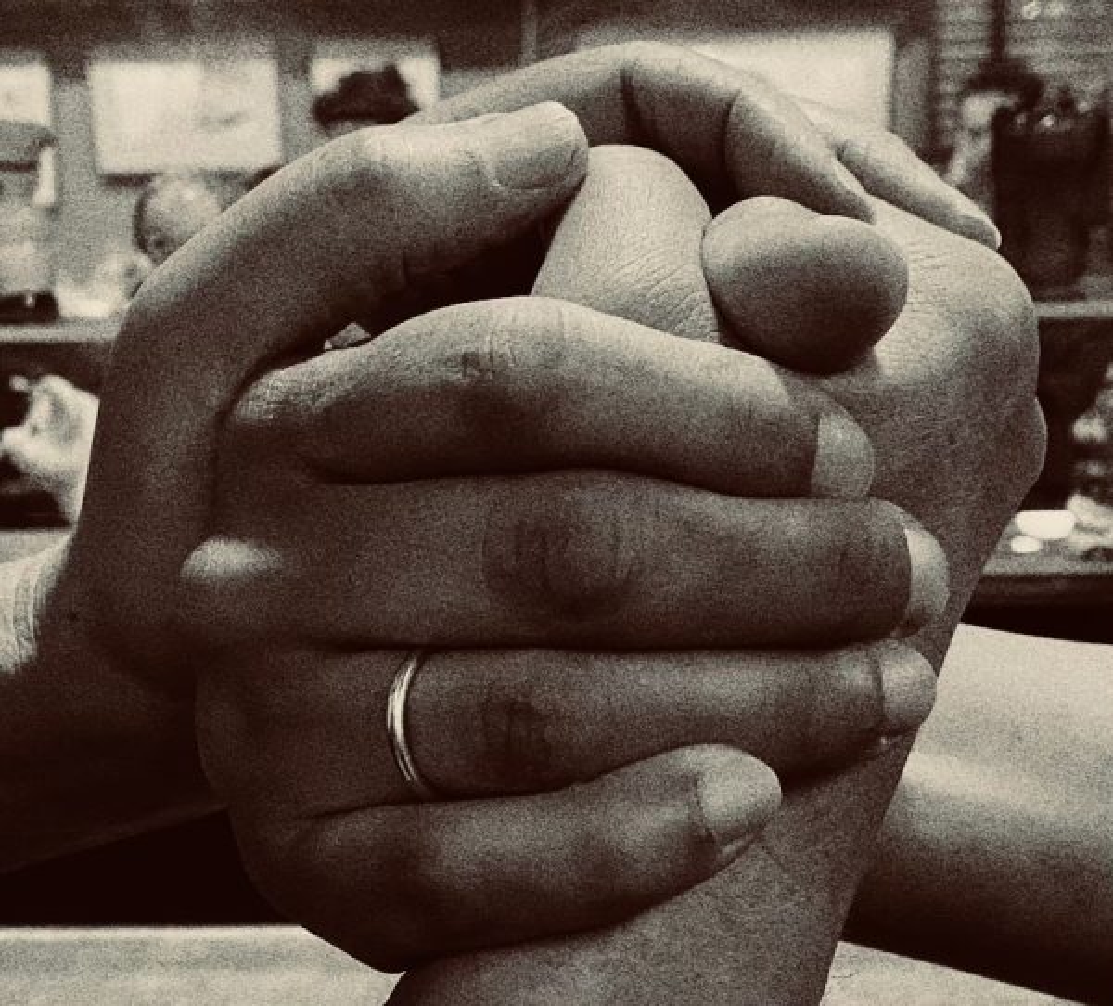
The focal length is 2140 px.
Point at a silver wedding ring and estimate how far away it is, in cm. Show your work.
Pixel: (401, 726)
Opposite edges: (407, 654), (418, 799)
Size in pixels = √((418 - 407)² + (799 - 654)²) = 145 px
True size ≈ 2.0 cm
Distance from the camera = focal length · true size / size in pixels = 2140 · 2.0 / 145 = 29.5 cm
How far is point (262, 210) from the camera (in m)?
0.311
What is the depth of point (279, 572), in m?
0.304
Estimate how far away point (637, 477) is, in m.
0.290
